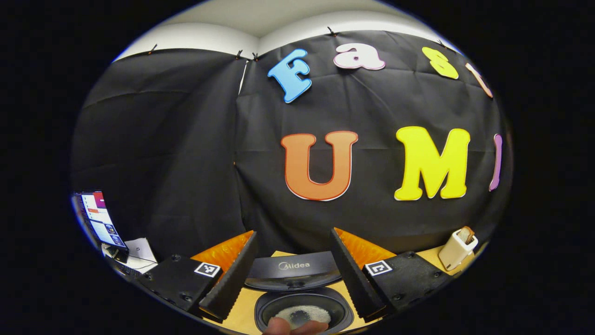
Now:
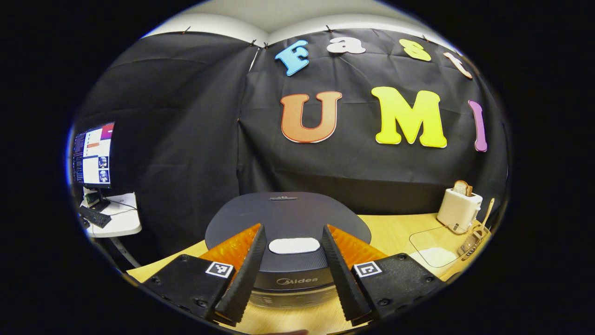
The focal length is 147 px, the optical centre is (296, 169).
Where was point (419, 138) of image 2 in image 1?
[440, 191]
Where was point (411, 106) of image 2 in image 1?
[439, 153]
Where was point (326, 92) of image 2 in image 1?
[338, 132]
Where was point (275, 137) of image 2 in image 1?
[279, 190]
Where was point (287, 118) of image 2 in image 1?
[291, 168]
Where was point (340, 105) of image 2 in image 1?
[355, 152]
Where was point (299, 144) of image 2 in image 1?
[308, 201]
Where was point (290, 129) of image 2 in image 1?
[296, 183]
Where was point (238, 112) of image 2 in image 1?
[233, 154]
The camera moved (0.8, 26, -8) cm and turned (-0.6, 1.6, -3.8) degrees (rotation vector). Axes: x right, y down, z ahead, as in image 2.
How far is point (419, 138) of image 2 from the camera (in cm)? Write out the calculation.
Same point in image 1: (440, 191)
Lens distortion: too large to triangulate
Depth by eye ≈ 41.8 cm
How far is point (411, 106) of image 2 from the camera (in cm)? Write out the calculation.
Same point in image 1: (439, 153)
Lens distortion: too large to triangulate
Depth by eye ≈ 40.7 cm
